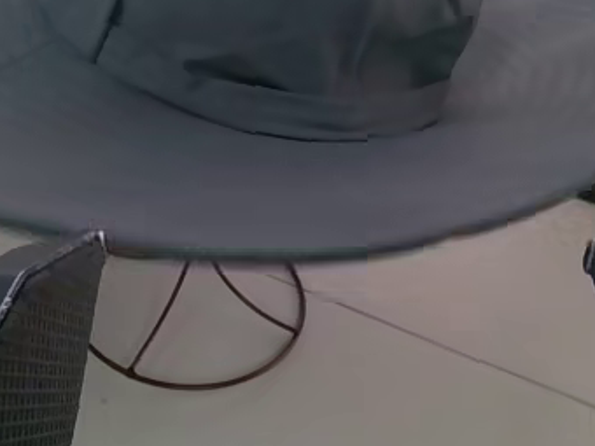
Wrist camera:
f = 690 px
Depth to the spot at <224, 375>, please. around 34.6 cm
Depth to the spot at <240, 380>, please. around 34.3 cm
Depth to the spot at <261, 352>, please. around 36.1 cm
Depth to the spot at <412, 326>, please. around 38.8 cm
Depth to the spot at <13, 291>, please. around 7.2 cm
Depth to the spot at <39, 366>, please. around 7.6 cm
